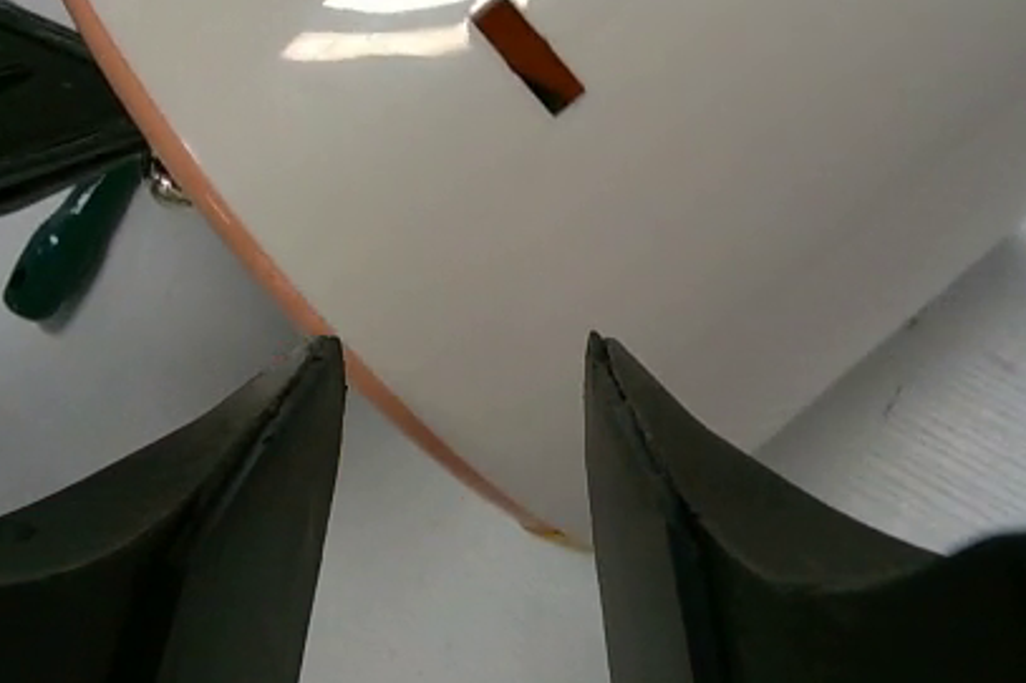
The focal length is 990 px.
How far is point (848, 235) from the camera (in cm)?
19.2
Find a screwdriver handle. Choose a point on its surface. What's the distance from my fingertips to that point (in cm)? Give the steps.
Where the fingertips would meet: pixel (462, 359), depth ≈ 14.9 cm
Screwdriver handle: pixel (76, 243), depth ≈ 48.9 cm
Ahead = object depth − fingertip depth = 48.9 − 14.9 = 34.0 cm
Right of the fingertips ≈ -20.6 cm
Down from the fingertips ≈ -2.0 cm
Straight-line distance = √(ahead² + right² + down²) = √(34.0² + (-20.6)² + (-2.0)²) = 39.8 cm
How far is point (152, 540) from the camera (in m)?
0.074
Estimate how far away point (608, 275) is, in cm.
17.9
